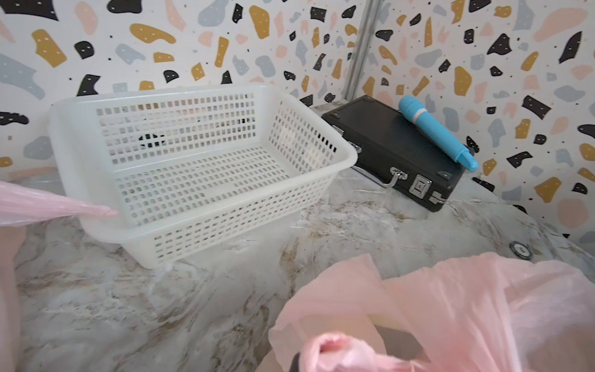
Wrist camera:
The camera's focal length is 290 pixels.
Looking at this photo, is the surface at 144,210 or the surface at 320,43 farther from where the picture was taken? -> surface at 320,43
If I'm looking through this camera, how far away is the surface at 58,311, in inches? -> 11.8
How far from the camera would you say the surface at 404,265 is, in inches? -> 16.6
